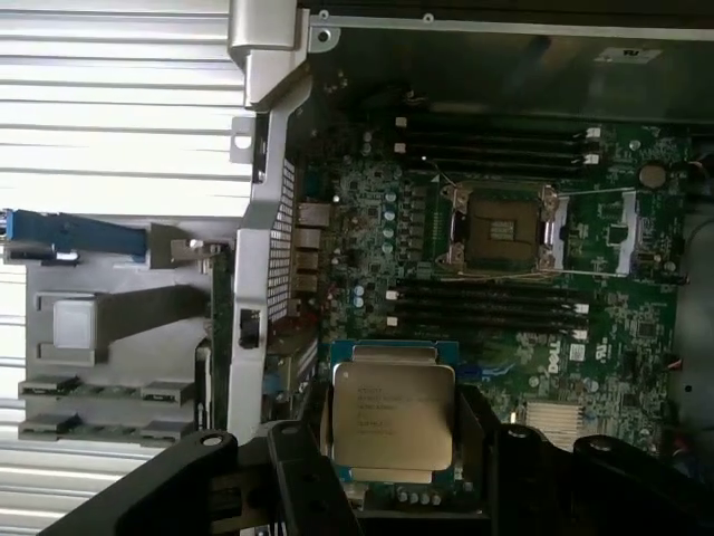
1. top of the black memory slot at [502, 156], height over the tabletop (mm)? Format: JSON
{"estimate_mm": 18}
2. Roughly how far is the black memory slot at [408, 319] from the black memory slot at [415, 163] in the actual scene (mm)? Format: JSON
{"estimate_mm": 127}
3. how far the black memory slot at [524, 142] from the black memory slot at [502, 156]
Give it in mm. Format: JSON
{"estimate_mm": 21}
